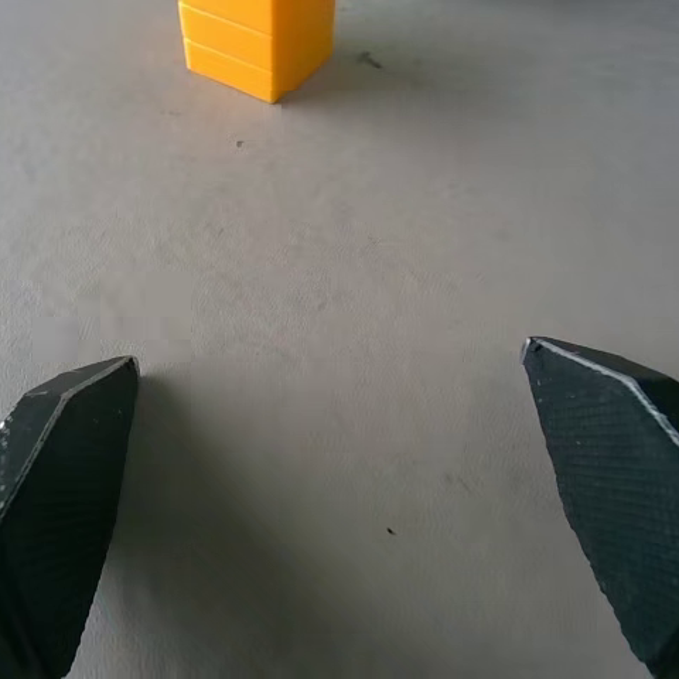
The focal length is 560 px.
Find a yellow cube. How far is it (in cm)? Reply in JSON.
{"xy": [255, 41], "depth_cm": 13.8}
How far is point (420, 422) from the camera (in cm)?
10.0
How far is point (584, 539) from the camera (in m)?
0.08
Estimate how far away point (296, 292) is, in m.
0.12
